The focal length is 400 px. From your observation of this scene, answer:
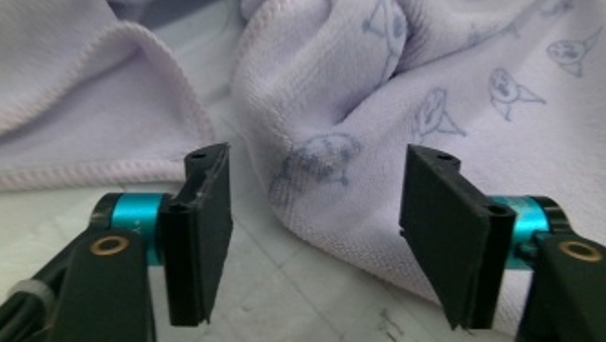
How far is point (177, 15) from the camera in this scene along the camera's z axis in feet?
0.504

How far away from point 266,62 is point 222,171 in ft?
0.092

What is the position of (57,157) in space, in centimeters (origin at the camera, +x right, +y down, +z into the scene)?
(-7.2, -0.4, 11.1)

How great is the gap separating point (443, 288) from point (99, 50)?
0.116 meters

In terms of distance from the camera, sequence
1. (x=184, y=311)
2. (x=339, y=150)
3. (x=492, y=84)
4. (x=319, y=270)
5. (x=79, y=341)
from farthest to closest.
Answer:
(x=492, y=84) → (x=319, y=270) → (x=339, y=150) → (x=184, y=311) → (x=79, y=341)

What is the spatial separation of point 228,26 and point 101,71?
5.5cm

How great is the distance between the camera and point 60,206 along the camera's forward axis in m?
0.105

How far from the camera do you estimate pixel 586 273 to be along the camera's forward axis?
2.50 inches

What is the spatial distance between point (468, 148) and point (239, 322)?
0.083 meters

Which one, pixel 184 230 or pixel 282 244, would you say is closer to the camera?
pixel 184 230

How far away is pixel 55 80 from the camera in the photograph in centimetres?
11.4

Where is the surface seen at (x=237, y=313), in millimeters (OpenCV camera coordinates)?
(-17, 37, 102)

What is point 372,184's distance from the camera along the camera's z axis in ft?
0.323

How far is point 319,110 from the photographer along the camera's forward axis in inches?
3.77

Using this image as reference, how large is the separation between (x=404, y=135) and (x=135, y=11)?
112 mm

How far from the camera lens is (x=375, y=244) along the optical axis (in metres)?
0.101

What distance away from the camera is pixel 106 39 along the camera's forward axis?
0.119 meters

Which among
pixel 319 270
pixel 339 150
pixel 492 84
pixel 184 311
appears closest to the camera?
pixel 184 311

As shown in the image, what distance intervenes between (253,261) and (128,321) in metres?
0.058

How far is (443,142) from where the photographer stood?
4.76 inches

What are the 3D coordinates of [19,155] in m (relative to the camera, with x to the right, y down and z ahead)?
(-0.082, -0.004, 0.108)

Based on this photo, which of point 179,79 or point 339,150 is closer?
point 339,150
